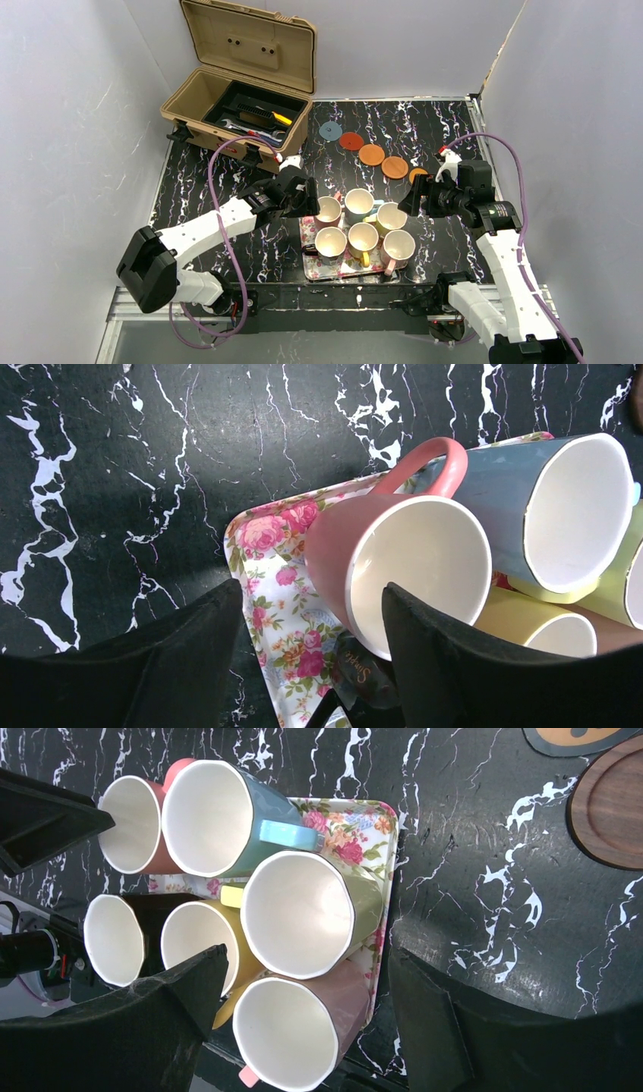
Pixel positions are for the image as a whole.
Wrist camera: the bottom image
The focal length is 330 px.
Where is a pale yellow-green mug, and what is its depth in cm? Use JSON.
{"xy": [303, 914], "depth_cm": 24.3}
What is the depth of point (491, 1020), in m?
0.064
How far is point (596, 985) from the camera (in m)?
0.244
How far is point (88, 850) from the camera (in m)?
0.471
